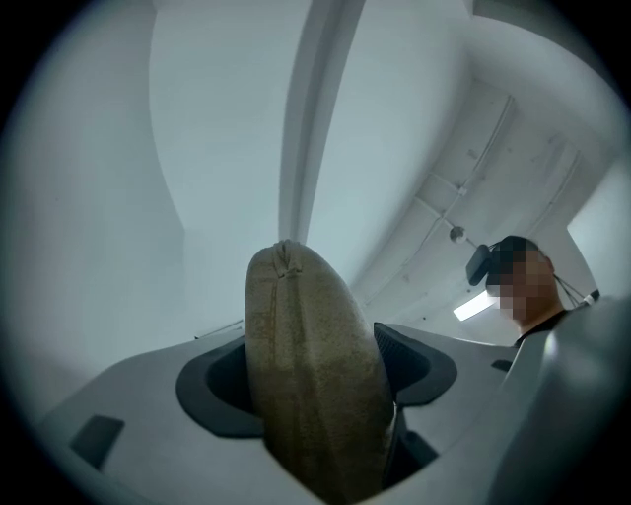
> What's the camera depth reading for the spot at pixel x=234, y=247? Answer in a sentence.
The range from the camera to the spot at pixel x=234, y=247 is 97.4 cm.
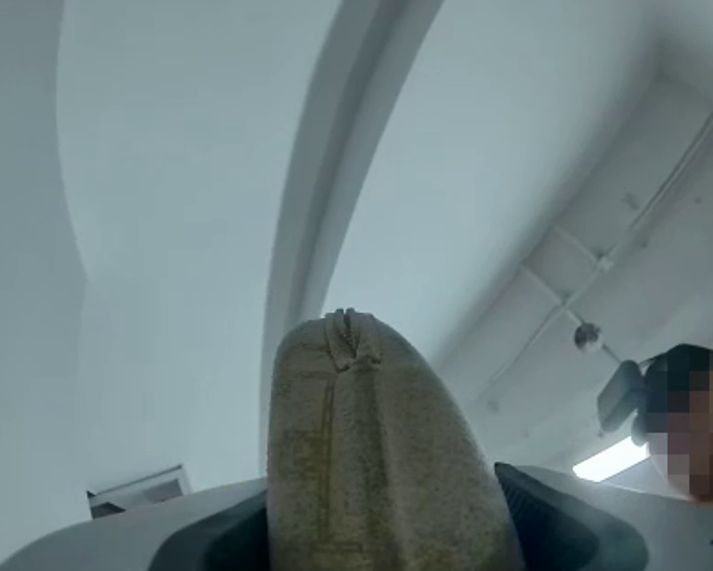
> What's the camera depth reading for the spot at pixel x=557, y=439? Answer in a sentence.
The range from the camera to the spot at pixel x=557, y=439 is 182.6 cm.
